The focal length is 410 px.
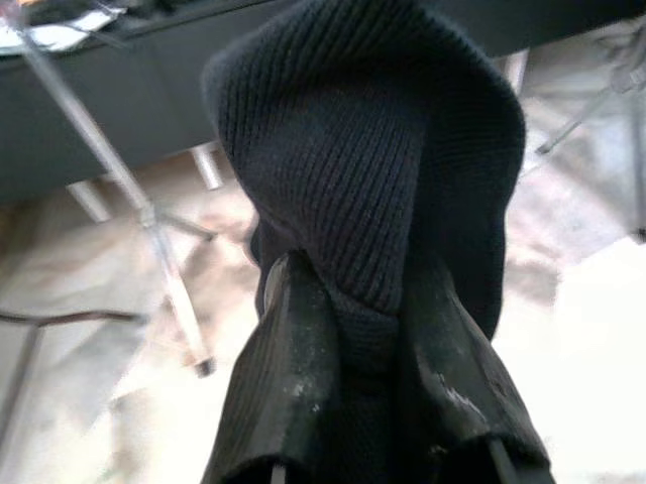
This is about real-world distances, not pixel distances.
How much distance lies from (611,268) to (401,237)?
1180 millimetres

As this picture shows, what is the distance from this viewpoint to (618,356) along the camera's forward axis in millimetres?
849

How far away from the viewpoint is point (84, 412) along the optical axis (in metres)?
0.83

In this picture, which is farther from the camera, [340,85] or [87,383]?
[87,383]

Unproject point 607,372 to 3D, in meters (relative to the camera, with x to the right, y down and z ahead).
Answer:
(0.572, 0.270, 0.826)

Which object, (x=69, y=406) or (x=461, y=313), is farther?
(x=69, y=406)

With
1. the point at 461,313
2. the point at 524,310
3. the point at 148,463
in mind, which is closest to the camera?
the point at 461,313

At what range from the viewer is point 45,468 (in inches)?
30.09

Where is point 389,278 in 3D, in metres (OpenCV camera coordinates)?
(0.010, 0.006, 0.064)

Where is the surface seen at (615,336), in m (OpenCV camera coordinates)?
(0.626, 0.208, 0.880)

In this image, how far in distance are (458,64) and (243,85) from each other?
36mm

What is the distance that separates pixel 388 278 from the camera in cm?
6.4

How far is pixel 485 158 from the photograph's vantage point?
8.2cm

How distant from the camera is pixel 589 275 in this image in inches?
39.41

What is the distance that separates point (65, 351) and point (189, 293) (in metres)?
0.30

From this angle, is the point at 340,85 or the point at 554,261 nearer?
the point at 340,85

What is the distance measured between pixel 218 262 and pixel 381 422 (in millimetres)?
1082

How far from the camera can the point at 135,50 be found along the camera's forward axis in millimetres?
953

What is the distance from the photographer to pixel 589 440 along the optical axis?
0.75 metres

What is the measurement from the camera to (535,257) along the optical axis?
1.06 meters

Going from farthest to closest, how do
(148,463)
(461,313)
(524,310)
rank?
(524,310) → (148,463) → (461,313)

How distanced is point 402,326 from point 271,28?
0.165 ft

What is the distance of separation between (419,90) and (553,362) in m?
0.94
